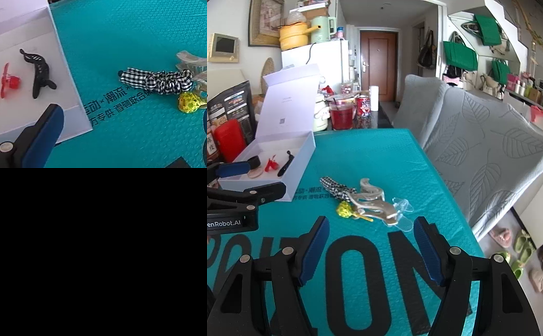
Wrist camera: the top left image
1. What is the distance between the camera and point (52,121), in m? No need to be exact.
Approx. 0.11 m.
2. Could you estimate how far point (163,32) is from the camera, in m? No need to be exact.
Approx. 0.32 m.
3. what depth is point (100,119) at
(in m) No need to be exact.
Approx. 0.25 m.
